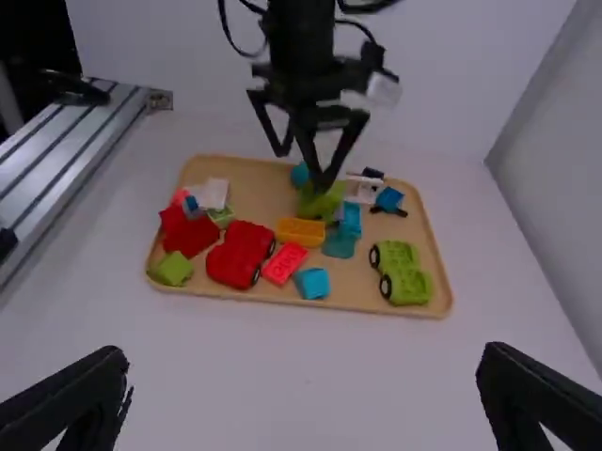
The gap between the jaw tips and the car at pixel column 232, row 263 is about 0.34 metres.
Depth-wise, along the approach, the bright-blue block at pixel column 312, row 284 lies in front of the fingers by 0.29 metres.
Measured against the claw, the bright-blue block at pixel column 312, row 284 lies right.
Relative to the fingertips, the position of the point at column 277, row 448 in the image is lower.
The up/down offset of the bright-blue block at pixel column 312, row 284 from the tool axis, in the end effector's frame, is 0.17 metres down.
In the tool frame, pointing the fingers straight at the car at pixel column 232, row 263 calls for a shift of 0.08 metres left and 0.15 metres down.
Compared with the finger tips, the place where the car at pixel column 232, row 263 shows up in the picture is higher.
